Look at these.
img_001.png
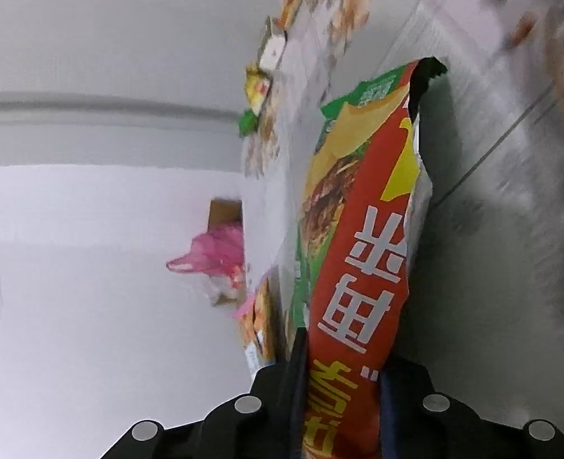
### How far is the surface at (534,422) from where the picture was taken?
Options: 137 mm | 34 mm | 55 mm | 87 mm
55 mm

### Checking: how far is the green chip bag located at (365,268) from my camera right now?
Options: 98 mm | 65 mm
98 mm

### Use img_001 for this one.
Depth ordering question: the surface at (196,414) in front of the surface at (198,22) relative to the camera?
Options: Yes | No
No

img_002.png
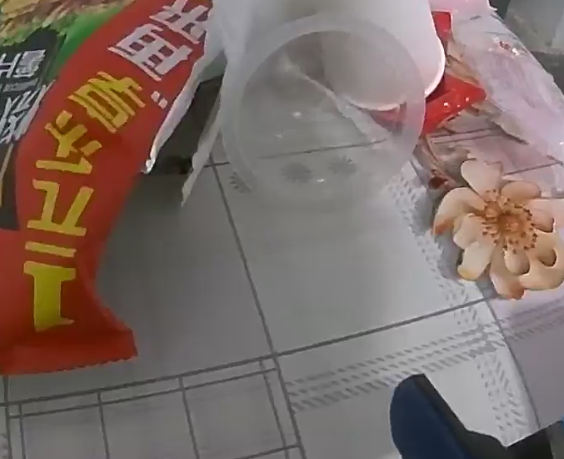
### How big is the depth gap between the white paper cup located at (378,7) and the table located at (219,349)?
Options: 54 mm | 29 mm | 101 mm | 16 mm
29 mm

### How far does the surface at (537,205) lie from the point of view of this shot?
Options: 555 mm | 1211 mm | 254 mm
254 mm

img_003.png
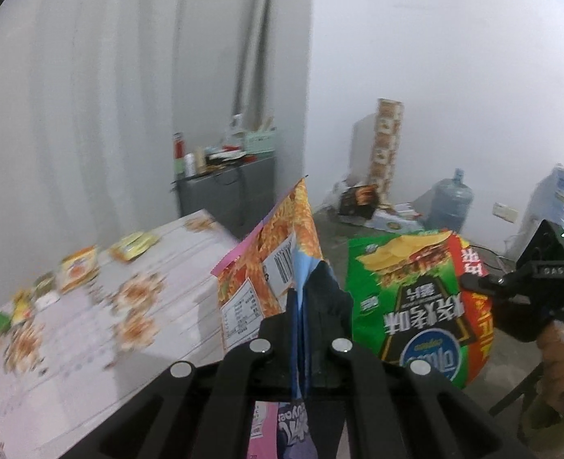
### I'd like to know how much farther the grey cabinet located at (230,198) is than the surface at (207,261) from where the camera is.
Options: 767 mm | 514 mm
767 mm

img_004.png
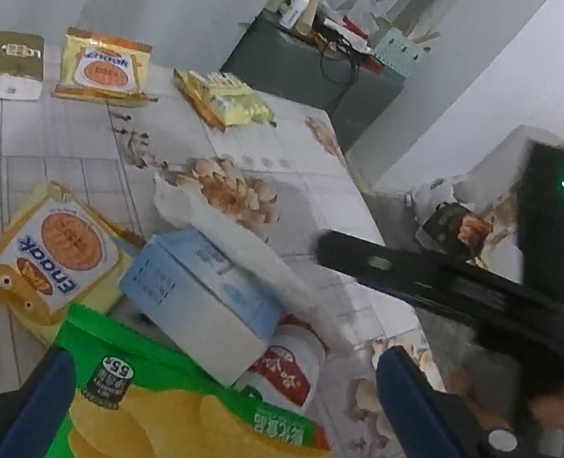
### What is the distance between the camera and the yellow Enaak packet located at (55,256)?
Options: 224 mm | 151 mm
224 mm

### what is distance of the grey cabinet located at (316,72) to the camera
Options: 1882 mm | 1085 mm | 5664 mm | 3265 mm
1085 mm

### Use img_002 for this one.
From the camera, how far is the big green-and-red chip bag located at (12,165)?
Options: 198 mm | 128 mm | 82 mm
128 mm

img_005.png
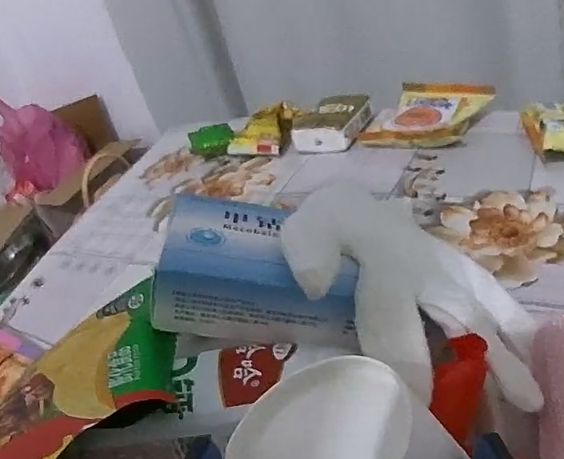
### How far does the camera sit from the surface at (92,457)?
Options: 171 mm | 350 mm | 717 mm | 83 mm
171 mm

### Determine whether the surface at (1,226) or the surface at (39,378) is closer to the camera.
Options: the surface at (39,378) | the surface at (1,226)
the surface at (39,378)

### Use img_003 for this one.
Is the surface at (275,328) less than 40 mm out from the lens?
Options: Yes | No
No

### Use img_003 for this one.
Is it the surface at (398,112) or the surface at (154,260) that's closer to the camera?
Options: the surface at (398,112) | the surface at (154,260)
the surface at (154,260)

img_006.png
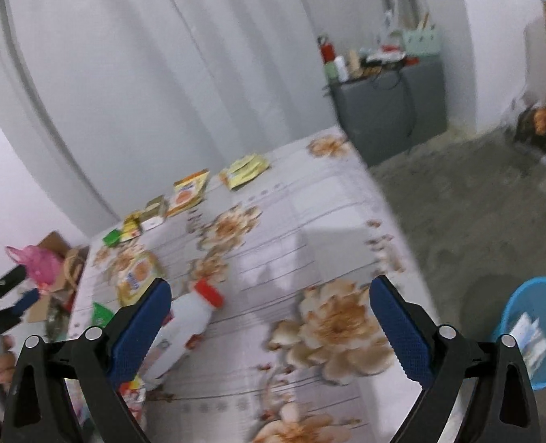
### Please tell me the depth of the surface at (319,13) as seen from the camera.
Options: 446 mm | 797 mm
797 mm

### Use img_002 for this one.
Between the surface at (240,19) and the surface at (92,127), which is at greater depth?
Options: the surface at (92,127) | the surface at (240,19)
the surface at (240,19)

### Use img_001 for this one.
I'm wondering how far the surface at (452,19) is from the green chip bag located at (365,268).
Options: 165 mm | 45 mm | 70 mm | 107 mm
107 mm

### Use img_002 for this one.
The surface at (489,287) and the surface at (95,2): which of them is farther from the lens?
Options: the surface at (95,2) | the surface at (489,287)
the surface at (489,287)

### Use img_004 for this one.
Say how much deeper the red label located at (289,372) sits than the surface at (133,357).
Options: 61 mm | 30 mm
61 mm

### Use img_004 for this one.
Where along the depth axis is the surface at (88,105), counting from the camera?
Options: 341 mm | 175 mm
341 mm

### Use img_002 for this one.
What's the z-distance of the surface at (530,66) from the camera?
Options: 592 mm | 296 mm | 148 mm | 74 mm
296 mm

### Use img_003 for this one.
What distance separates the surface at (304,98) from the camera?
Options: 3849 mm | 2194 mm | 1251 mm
1251 mm

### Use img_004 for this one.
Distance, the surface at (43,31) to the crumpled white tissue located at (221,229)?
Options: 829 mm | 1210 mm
829 mm

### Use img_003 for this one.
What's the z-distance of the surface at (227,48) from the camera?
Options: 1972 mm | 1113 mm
1113 mm

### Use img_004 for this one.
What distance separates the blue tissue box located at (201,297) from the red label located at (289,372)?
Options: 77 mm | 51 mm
77 mm

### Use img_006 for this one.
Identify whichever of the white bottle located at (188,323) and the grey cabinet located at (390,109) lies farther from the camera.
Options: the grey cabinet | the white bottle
the grey cabinet

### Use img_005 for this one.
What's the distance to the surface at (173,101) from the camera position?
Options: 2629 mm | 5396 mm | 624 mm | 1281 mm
1281 mm

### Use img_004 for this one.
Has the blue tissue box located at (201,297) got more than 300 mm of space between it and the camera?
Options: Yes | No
No

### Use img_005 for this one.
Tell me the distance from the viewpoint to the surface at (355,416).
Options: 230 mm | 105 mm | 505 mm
105 mm

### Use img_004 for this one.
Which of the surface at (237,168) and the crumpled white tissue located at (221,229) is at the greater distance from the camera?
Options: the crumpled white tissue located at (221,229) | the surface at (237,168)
the surface at (237,168)

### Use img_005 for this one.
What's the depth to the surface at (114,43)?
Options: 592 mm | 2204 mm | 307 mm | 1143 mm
1143 mm

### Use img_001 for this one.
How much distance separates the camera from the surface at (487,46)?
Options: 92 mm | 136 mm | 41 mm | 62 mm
92 mm

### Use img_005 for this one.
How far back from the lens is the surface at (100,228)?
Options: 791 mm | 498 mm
498 mm

